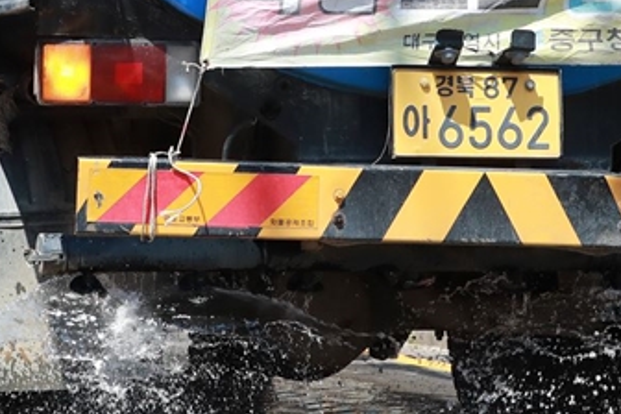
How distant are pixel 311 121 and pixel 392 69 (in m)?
0.40

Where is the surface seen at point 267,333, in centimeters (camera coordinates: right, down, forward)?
(-15, 45, 1567)

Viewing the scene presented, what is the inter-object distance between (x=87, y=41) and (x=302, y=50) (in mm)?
686

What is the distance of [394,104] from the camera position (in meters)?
14.3

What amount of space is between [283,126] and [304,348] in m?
1.77

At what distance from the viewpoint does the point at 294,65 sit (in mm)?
14160

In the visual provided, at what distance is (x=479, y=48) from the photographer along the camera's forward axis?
14274 millimetres

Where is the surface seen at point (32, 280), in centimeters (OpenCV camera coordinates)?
(-95, 25, 1514)

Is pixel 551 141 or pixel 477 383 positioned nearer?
pixel 551 141

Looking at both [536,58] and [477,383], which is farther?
[477,383]

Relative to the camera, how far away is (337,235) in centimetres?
1388

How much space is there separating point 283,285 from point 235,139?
0.72 meters

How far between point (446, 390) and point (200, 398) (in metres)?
4.41

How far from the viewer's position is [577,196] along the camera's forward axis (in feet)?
46.6

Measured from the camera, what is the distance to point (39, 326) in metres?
15.1

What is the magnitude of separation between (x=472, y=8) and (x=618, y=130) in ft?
3.29

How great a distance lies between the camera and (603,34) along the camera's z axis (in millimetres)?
14443

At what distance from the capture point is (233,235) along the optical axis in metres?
13.8

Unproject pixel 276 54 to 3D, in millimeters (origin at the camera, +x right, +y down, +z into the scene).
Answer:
(-109, -485, 14072)

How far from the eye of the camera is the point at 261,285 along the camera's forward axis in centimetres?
1516
